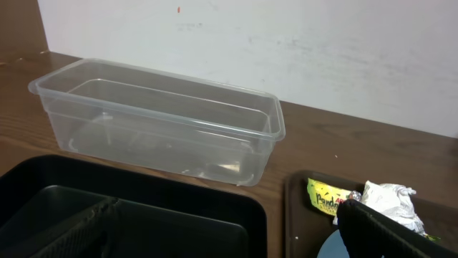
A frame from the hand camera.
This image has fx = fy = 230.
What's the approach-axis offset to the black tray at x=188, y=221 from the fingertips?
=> ~0.123 m.
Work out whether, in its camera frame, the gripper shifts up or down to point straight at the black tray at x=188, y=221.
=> Down.
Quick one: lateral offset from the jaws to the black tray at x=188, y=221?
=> Left 0.048 m.
